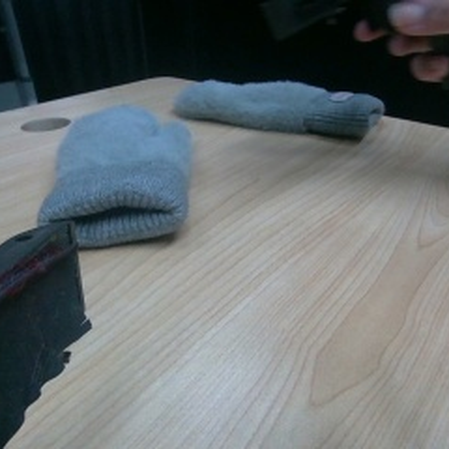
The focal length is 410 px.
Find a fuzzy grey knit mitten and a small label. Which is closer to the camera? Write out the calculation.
Fuzzy grey knit mitten: pixel (124, 158), depth ≈ 27.3 cm
Small label: pixel (339, 98), depth ≈ 39.1 cm
Compare the depths: 27.3 < 39.1
Closer: fuzzy grey knit mitten
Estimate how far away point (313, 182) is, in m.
0.31
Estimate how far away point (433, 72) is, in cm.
26.2
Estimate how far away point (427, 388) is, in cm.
15.2
